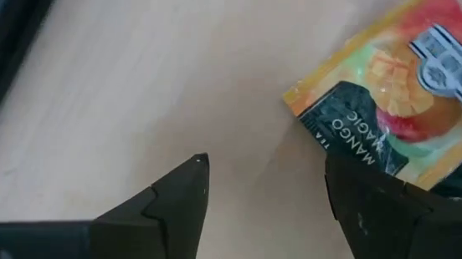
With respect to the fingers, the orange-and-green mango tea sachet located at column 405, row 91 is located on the right.
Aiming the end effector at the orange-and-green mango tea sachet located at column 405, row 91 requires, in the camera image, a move up.
